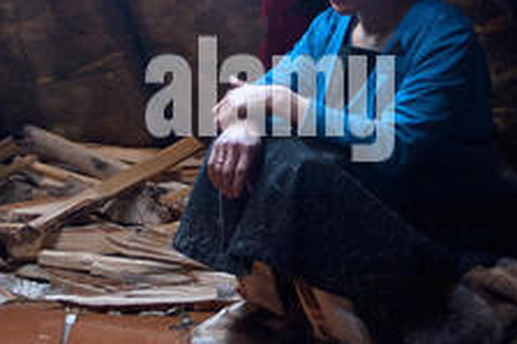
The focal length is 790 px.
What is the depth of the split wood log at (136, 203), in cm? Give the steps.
Endpoints: (101, 212), (162, 189)
True size: about 28.8 cm
Size in the image = sqrt((162 - 101)^2 + (212 - 189)^2) = 65 px
Distance from the camera = focal length * true size / size in the image = 790 * 28.8 / 65 = 350.0 cm
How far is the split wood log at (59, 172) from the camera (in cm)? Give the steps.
Endpoints: (29, 165), (93, 184)
True size: about 32.8 cm
Size in the image = sqrt((93 - 29)^2 + (184 - 165)^2) = 67 px
Distance from the camera = focal length * true size / size in the image = 790 * 32.8 / 67 = 386.7 cm
